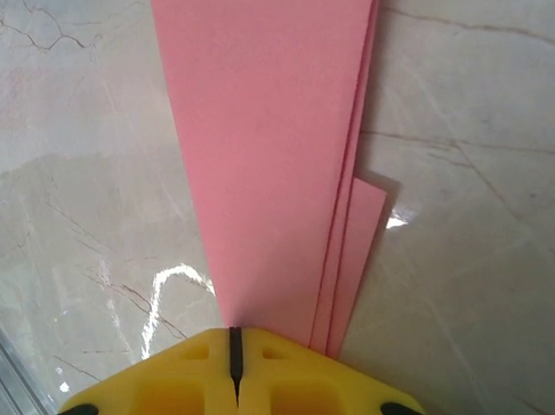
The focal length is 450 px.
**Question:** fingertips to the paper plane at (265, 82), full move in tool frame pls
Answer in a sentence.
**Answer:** To land the fingertips on the paper plane at (265, 82), translate the gripper 0.4 cm right, 5.5 cm up and 0.5 cm forward.

